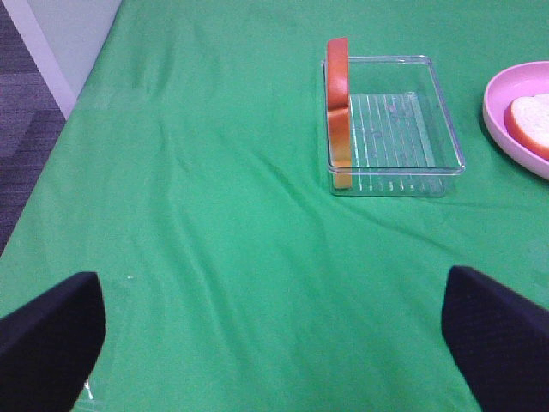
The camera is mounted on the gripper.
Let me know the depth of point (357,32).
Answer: 26.1 in
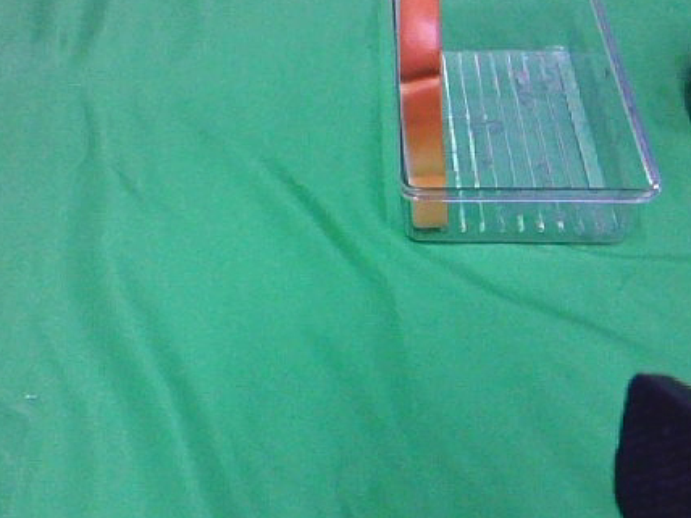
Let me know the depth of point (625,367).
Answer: 16.3 in
